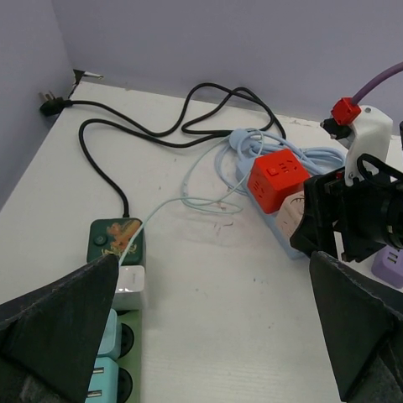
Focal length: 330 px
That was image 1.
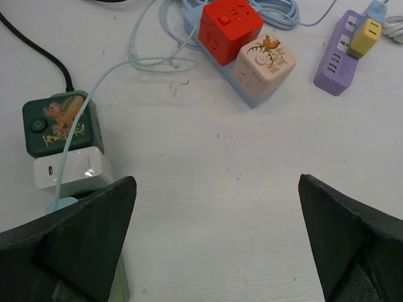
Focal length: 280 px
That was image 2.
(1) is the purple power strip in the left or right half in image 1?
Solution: Right.
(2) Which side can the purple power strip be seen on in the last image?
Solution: Right.
